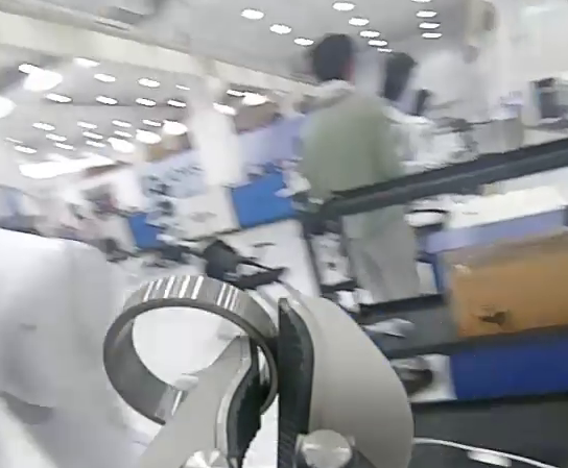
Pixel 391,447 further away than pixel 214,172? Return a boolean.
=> False
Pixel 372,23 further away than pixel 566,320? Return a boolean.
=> True
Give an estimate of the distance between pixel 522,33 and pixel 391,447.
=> 23.3 ft
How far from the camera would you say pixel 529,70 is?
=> 20.1 ft
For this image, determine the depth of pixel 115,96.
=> 21.1 ft
